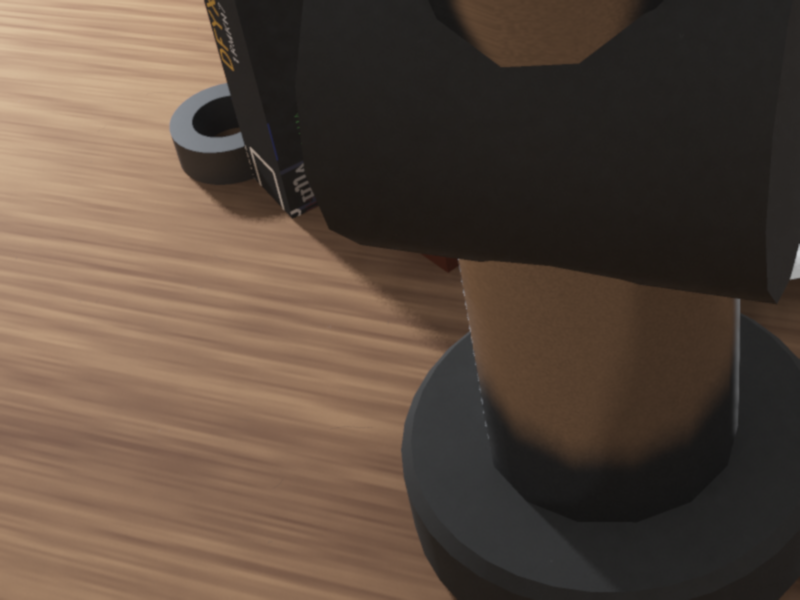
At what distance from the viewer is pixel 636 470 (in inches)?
17.49

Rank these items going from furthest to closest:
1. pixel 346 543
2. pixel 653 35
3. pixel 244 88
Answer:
pixel 244 88 → pixel 346 543 → pixel 653 35

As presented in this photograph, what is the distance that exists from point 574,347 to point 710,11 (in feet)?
0.374

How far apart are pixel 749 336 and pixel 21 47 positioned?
1.478 ft

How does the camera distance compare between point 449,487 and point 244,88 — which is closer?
point 449,487

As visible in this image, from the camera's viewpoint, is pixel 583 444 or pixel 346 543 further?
pixel 346 543

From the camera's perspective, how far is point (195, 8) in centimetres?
78.9

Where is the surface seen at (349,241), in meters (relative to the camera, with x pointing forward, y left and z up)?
(0.633, 0.022, 0.025)

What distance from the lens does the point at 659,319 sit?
404 mm

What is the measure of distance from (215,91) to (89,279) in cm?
11.6

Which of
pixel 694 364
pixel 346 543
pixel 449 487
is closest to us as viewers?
pixel 694 364

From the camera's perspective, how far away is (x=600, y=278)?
39.0 centimetres

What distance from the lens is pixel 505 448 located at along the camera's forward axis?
1.532 feet

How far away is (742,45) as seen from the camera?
0.326 m

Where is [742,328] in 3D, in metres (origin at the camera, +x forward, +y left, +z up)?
(0.514, -0.120, -0.010)

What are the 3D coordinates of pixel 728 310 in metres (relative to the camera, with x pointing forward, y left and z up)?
(0.424, -0.095, -0.003)

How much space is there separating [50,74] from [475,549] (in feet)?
1.354

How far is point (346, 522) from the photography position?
20.60 inches

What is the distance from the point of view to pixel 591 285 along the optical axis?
0.392 m

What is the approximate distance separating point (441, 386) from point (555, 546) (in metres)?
0.081

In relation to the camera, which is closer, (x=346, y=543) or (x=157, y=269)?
(x=346, y=543)

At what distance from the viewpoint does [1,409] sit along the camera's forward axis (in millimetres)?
591

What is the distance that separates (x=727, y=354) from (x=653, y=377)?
31mm
